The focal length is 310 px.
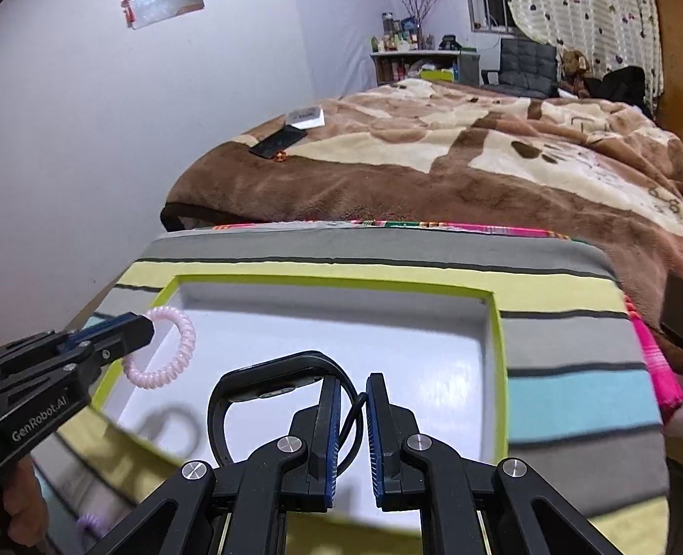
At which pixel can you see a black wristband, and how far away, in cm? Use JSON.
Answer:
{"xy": [251, 385], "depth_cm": 11.8}

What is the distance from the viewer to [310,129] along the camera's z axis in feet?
2.71

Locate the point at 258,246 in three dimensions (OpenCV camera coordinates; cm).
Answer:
(-9.2, -3.5, 33.3)

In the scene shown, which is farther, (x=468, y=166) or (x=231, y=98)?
(x=231, y=98)

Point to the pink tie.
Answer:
(179, 355)

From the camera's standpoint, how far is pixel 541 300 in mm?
214

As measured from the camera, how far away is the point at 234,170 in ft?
2.26

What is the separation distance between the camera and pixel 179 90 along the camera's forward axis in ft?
3.75

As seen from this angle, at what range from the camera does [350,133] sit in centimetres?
75.7

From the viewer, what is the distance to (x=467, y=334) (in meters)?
0.20

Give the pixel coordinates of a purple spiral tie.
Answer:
(88, 524)

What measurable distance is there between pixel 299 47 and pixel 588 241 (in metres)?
1.92

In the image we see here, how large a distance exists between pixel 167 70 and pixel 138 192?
611 millimetres

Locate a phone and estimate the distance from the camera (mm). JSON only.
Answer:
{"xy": [280, 142], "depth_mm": 774}

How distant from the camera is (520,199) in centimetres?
44.9

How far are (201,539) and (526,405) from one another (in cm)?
18.8

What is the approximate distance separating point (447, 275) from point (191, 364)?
227 mm

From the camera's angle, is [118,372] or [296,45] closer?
[118,372]

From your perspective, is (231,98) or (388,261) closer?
(388,261)

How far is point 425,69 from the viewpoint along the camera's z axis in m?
1.86

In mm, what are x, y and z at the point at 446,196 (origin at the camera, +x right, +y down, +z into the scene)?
(170, -135, 472)
